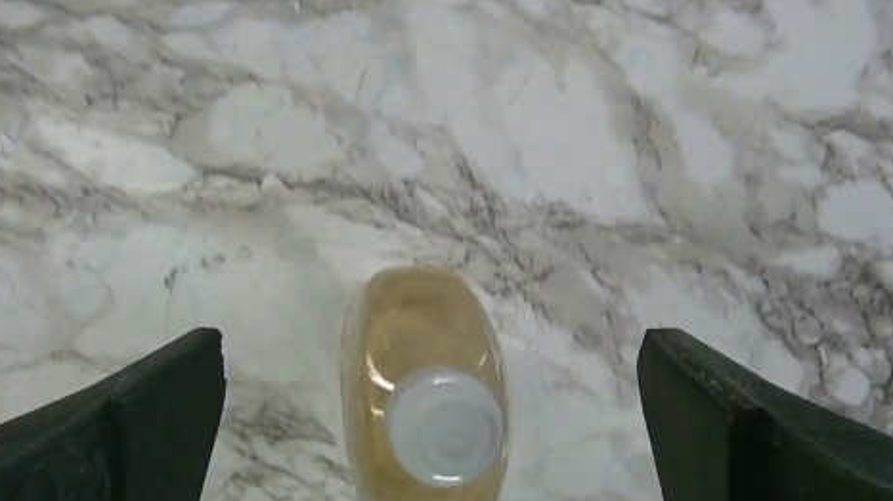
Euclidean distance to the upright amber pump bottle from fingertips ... 2.0 inches
